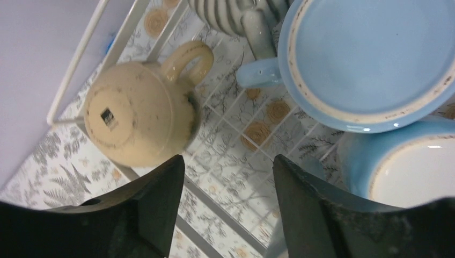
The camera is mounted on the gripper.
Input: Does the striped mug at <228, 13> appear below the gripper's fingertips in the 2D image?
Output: No.
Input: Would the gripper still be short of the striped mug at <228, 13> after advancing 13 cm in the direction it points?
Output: No.
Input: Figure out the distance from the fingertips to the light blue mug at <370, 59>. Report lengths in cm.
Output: Approx. 10.1 cm.
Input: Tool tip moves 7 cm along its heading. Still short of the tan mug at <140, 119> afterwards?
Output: No.
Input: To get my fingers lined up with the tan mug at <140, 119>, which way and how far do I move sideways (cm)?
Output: 6.8 cm to the left.
